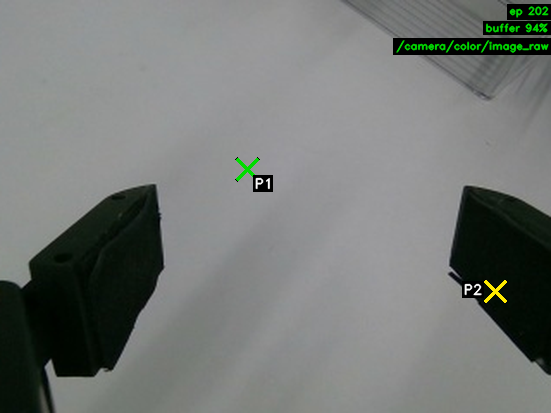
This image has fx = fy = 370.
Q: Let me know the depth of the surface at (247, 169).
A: approx. 0.252 meters
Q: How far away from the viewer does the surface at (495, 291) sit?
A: approx. 0.086 meters
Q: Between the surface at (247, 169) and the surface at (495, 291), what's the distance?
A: approx. 0.186 meters
